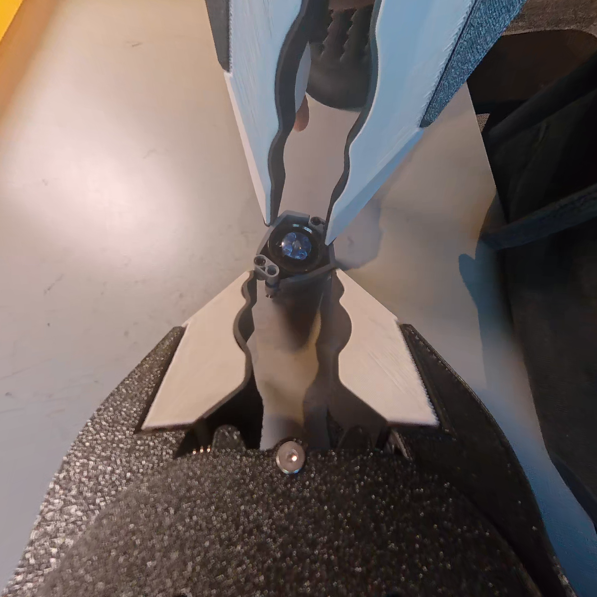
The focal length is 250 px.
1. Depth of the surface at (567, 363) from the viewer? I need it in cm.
About 10.8 cm.
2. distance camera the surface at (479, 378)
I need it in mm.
About 145 mm.
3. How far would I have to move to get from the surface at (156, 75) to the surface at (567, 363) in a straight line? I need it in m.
About 0.345 m.
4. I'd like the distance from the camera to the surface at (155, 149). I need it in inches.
About 7.8 in.
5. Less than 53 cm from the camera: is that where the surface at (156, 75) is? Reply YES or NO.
YES.
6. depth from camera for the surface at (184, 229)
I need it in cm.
About 17.9 cm.
